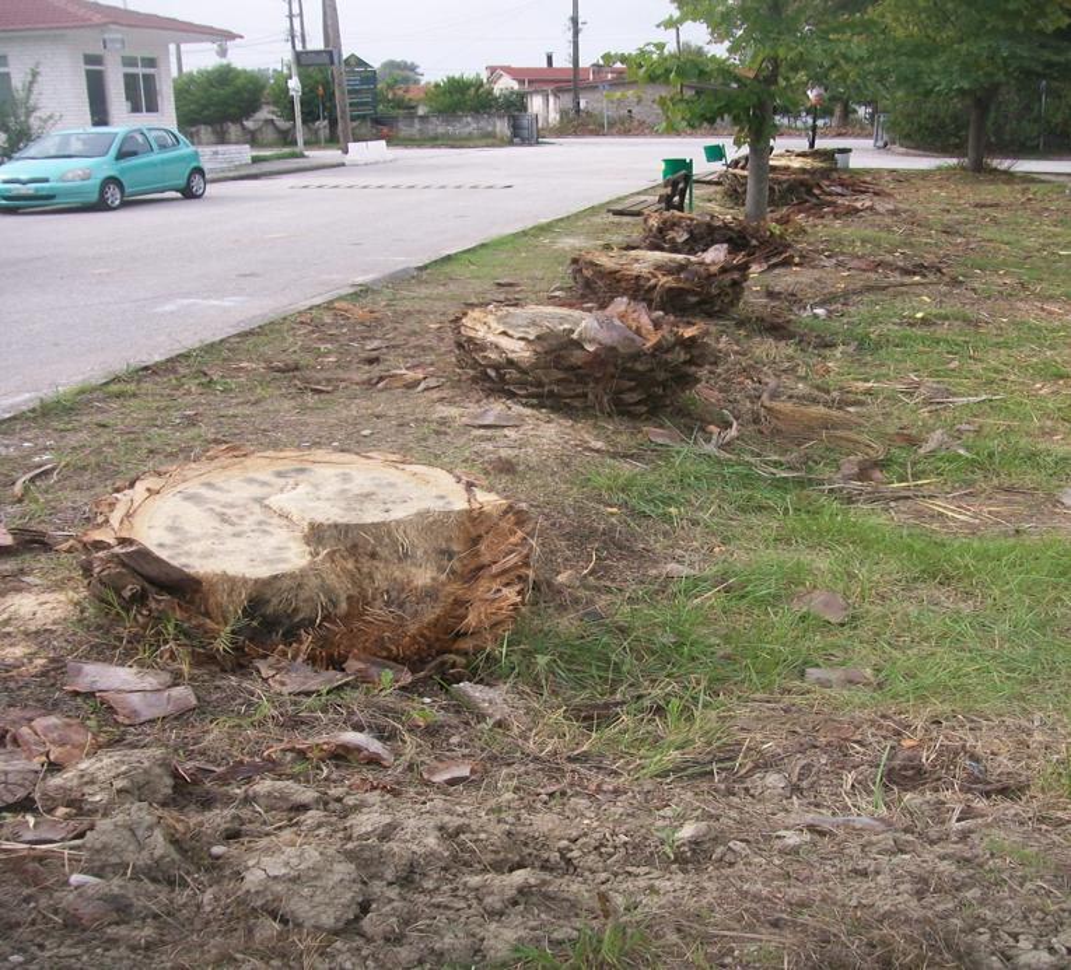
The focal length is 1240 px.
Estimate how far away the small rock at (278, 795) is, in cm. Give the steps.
Edges: (245, 793), (320, 798)
Actual size ≈ 16.9 cm
Apparent size = sqrt((320 - 245)^2 + (798 - 793)^2) = 75 px
Depth = focal length * actual size / apparent size = 1240 * 16.9 / 75 = 279.4 cm
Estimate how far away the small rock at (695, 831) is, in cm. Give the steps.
Edges: (673, 836), (713, 830)
Actual size ≈ 9.1 cm
Apparent size = sqrt((713 - 673)^2 + (836 - 830)^2) = 40 px
Depth = focal length * actual size / apparent size = 1240 * 9.1 / 40 = 282.1 cm
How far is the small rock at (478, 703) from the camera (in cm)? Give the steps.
Edges: (452, 685), (513, 719)
Actual size ≈ 19.7 cm
Apparent size = sqrt((513 - 452)^2 + (719 - 685)^2) = 70 px
Depth = focal length * actual size / apparent size = 1240 * 19.7 / 70 = 349.0 cm
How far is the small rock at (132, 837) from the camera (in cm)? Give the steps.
Edges: (81, 846), (178, 846)
Actual size ≈ 19.2 cm
Apparent size = 178 - 81 = 97 px
Depth = focal length * actual size / apparent size = 1240 * 19.2 / 97 = 245.4 cm
